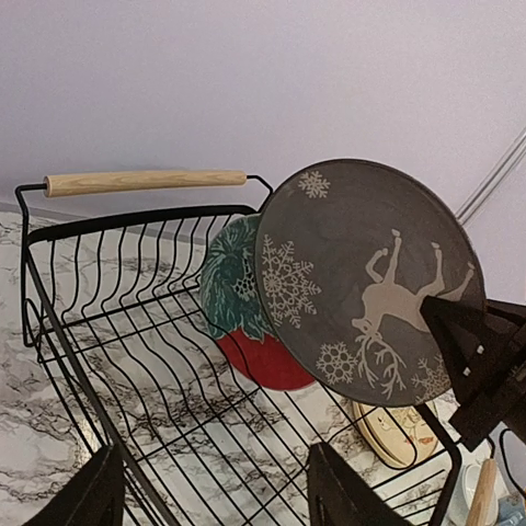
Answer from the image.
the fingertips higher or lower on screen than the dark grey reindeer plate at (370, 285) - lower
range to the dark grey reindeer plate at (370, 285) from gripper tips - 226 mm
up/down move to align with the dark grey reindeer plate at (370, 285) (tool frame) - down: 36 mm
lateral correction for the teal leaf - right
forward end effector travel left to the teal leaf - 343 mm
